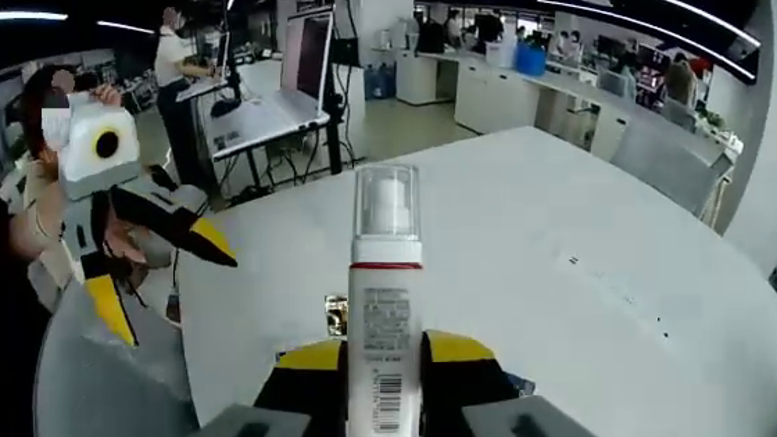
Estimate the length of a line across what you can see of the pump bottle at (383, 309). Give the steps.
Actual size ≈ 2.6 cm
Opposite edges: (349, 309), (421, 311)
Size in the image = sqrt((421 - 349)^2 + (311 - 309)^2) = 72 px
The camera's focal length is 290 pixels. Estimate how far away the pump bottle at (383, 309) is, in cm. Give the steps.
Distance = focal length * actual size / size in the image = 290 * 2.6 / 72 = 10.5 cm
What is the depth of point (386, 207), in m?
0.112
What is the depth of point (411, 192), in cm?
11.5
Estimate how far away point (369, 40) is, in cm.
378.9
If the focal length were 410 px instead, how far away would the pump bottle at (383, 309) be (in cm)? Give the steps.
Distance = focal length * actual size / size in the image = 410 * 2.6 / 72 = 14.8 cm
